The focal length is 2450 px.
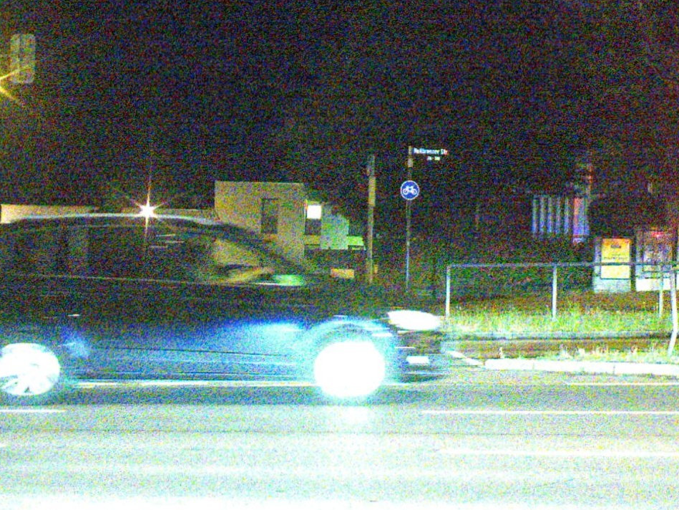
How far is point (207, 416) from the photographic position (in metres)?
20.0

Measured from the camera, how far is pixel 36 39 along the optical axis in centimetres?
5283

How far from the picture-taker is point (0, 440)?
17649 mm

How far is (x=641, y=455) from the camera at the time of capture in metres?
17.1

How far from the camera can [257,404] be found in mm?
21337

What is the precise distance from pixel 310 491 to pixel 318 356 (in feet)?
20.4

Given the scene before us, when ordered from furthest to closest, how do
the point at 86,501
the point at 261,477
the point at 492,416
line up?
1. the point at 492,416
2. the point at 261,477
3. the point at 86,501

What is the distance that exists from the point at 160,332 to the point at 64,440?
10.8 ft

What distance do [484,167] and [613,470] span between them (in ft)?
142

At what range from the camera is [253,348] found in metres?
20.9

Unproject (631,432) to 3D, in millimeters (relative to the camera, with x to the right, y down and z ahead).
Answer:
(2244, 1351, 18870)

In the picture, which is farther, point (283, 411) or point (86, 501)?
point (283, 411)

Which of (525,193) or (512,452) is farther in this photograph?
(525,193)

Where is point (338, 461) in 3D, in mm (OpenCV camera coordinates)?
(-3, 1379, 16503)

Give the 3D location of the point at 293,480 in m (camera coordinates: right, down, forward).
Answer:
(-0.29, 1.41, 15.39)

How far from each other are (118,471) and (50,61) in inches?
1483

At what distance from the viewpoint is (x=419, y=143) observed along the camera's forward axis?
5858 centimetres

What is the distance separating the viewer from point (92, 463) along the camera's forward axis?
53.2 feet

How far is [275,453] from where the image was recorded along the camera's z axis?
1689 centimetres

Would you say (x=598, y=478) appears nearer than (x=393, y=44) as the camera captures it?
Yes

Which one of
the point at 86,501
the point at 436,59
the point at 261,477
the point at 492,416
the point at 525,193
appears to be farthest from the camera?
the point at 525,193

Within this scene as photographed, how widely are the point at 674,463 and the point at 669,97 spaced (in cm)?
3632

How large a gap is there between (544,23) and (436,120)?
3.55 meters
